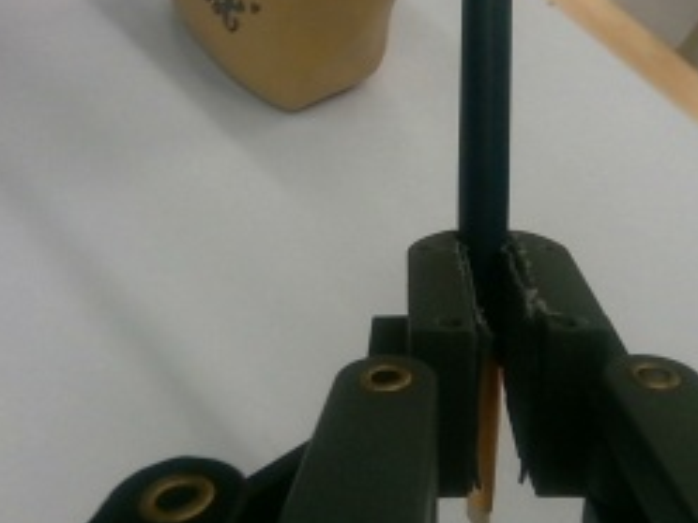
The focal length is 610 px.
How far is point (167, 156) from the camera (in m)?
0.21
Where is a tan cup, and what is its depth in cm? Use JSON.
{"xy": [288, 23], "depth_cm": 20.3}
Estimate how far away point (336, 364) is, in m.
0.19
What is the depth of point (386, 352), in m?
0.09
